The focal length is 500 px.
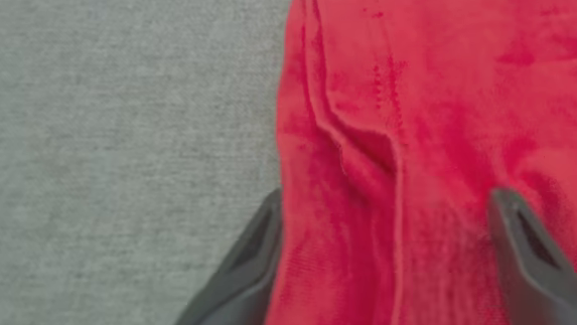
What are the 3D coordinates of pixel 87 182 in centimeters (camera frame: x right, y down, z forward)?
(-4.6, 0.5, 12.9)

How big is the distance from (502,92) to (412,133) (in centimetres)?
2.5

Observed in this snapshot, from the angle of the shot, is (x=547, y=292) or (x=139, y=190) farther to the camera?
(x=139, y=190)

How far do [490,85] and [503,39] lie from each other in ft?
0.047

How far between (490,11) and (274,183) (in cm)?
7.0

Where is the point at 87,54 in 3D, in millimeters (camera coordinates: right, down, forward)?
(-56, -31, 159)

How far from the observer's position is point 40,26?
17.3cm

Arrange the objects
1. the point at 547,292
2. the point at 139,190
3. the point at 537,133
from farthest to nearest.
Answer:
the point at 139,190, the point at 537,133, the point at 547,292

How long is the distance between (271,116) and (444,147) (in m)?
0.046

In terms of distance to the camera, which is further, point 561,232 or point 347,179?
point 347,179

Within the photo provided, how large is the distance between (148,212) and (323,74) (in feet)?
0.167

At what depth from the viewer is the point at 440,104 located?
11.2 centimetres

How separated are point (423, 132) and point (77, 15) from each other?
12.1 cm

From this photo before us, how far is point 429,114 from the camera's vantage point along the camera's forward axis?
111mm

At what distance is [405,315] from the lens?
89 millimetres

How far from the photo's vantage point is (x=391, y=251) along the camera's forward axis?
0.319 ft

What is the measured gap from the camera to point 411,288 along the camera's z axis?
0.300ft

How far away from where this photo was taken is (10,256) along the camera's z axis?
4.77 inches

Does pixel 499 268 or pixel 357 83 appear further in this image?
pixel 357 83

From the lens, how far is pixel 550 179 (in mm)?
94

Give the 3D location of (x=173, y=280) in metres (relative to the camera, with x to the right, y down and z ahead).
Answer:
(-0.023, 0.024, 0.109)

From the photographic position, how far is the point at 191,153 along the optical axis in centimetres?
12.8

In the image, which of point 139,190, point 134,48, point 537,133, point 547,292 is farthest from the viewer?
point 134,48
